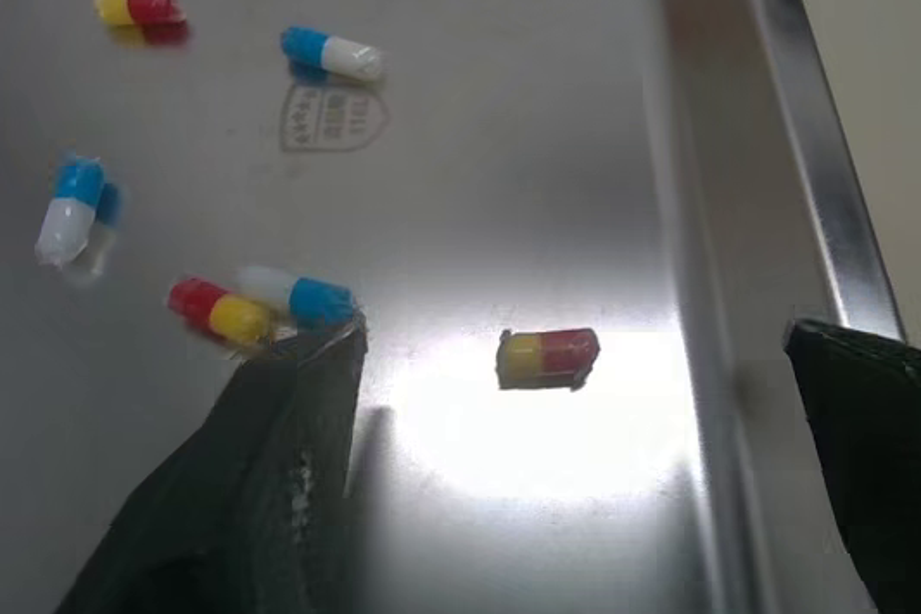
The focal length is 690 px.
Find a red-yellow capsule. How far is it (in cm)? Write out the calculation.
Position in the image: (548, 355)
Opposite edges: (496, 358), (597, 358)
Span in pixels = 597 - 496 = 101 px
Physical span ≈ 1.8 cm
Distance = focal length * physical span / span in pixels = 690 * 1.8 / 101 = 12.3 cm
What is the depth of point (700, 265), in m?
0.131
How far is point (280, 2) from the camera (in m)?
0.175
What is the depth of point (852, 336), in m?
0.089
